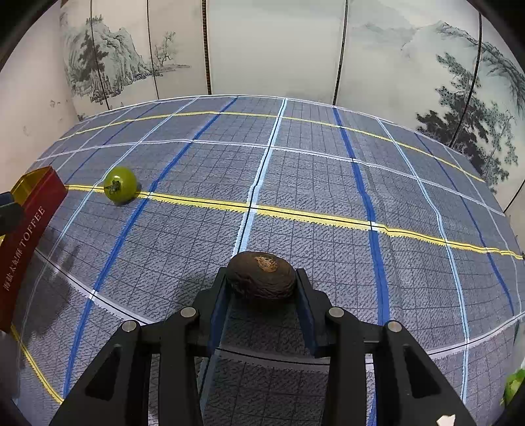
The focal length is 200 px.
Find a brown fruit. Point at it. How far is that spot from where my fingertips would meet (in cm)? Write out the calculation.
Where the fingertips would meet: at (262, 278), depth: about 12.9 cm
Brown fruit: at (262, 275), depth: about 10.1 cm
Ahead = object depth - fingertip depth = 10.1 - 12.9 = -2.8 cm
Right of the fingertips: about 0.0 cm
Down from the fingertips: about -0.9 cm
Distance = sqrt(ahead^2 + right^2 + down^2) = sqrt((-2.8)^2 + 0.0^2 + (-0.9)^2) = 2.9 cm
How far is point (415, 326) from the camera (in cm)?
9.8
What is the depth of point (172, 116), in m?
0.32
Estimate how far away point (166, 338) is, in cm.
5.9
